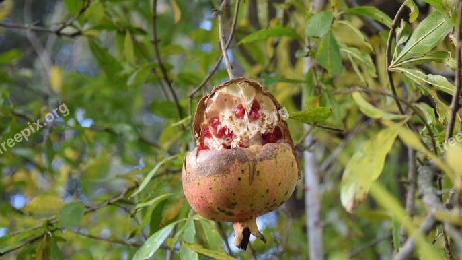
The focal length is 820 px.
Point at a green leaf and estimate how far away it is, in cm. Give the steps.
Location: (366, 167)
Endpoints: (343, 205), (398, 123)
Size in pixels = √((398 − 343)² + (205 − 123)²) = 99 px
Actual size ≈ 6.1 cm
Depth = focal length × actual size / size in pixels = 820 × 6.1 / 99 = 50.5 cm
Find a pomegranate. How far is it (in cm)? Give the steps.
Location: (239, 158)
Endpoints: (238, 246), (241, 77)
Size in pixels = √((241 − 238)² + (246 − 77)²) = 169 px
Actual size ≈ 11.2 cm
Depth = focal length × actual size / size in pixels = 820 × 11.2 / 169 = 54.3 cm
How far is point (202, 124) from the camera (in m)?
0.584
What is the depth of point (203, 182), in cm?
53.1
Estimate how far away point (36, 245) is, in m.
0.712
